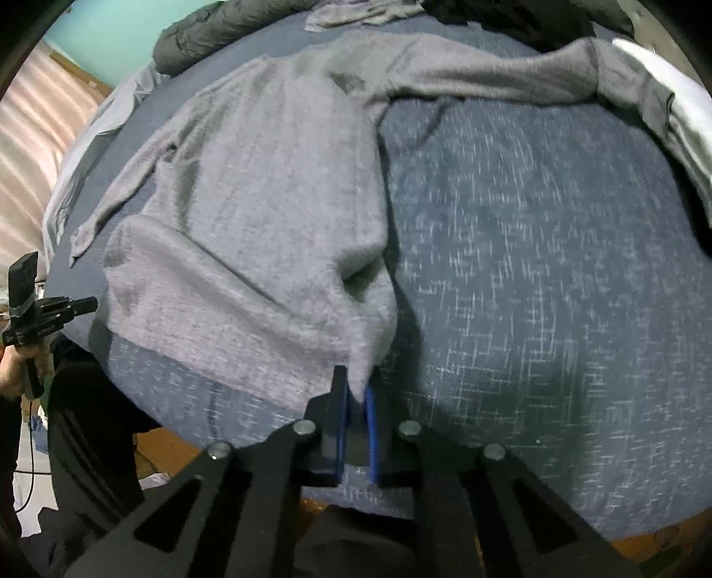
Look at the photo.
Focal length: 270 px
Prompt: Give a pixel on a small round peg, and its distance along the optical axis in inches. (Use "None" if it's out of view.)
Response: None

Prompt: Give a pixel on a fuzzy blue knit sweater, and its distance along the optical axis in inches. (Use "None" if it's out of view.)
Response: None

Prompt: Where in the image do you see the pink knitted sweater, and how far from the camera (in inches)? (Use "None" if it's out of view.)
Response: None

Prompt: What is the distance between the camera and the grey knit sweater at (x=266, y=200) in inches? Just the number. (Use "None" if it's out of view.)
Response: 9.2

